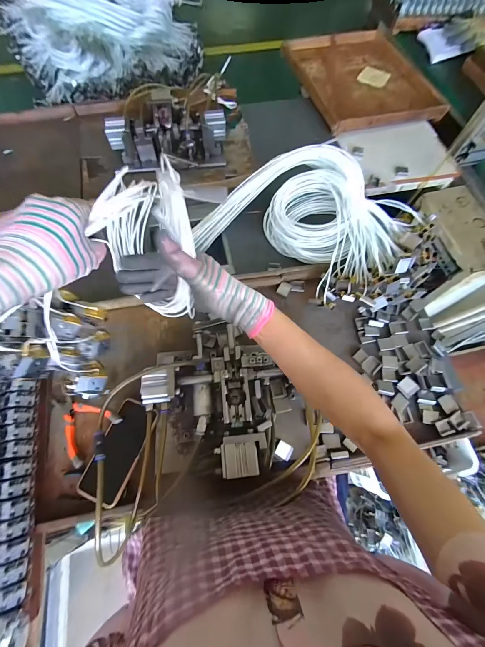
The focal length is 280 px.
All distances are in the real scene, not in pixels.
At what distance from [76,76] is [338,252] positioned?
2.137m

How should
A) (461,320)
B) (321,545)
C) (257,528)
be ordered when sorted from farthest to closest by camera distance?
1. (461,320)
2. (257,528)
3. (321,545)

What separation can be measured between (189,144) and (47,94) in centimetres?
175.7

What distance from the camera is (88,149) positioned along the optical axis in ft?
2.751

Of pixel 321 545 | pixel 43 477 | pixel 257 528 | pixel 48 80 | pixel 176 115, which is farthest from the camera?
pixel 48 80

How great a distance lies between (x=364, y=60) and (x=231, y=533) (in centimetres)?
147.4

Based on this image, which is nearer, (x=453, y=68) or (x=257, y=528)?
(x=257, y=528)

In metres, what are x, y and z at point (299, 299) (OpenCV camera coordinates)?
(0.129, -0.054, 0.628)

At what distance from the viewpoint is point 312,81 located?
97.7 cm

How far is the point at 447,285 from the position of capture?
859 millimetres

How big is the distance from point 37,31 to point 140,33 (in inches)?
24.21

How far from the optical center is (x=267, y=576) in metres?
0.207

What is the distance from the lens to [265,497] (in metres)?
0.419

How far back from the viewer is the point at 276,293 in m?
0.624

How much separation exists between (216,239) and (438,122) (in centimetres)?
87.9

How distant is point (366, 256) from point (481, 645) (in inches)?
20.66

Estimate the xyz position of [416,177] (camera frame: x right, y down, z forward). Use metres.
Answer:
(0.504, -0.422, 0.810)

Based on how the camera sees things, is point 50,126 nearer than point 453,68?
Yes

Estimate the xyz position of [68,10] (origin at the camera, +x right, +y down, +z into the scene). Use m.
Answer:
(-1.034, -1.855, 1.658)

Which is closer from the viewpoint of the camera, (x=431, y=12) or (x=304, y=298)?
(x=304, y=298)

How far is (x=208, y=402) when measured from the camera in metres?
0.505

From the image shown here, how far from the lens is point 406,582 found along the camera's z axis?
0.240 metres

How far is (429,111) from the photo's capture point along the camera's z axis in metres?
0.884
